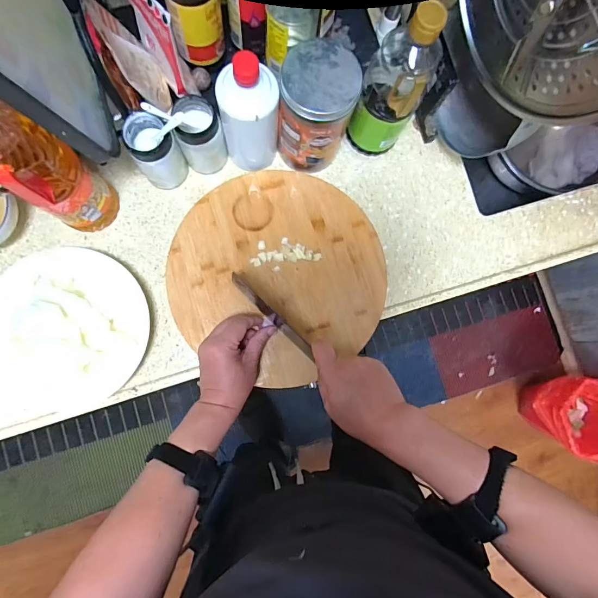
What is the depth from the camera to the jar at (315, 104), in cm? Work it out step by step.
Opposite edges: (319, 37), (317, 172)
True size parallel to the image plane ≈ 18.7 cm
Size in the image = √((319 − 317)² + (172 − 37)²) = 135 px
Focal length ≈ 370 px
Depth = focal length × true size ÷ size in the image = 370 × 18.7 ÷ 135 = 51.3 cm
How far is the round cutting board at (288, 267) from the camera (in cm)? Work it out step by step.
Opposite edges: (165, 279), (387, 279)
True size parallel to the image plane ≈ 33.5 cm
Size in the image = 387 − 165 = 222 px
Depth = focal length × true size ÷ size in the image = 370 × 33.5 ÷ 222 = 55.8 cm
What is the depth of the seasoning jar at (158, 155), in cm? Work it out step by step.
Opposite edges: (133, 112), (177, 187)
True size parallel to the image plane ≈ 12.3 cm
Size in the image = √((177 − 133)² + (187 − 112)²) = 87 px
Depth = focal length × true size ÷ size in the image = 370 × 12.3 ÷ 87 = 52.3 cm
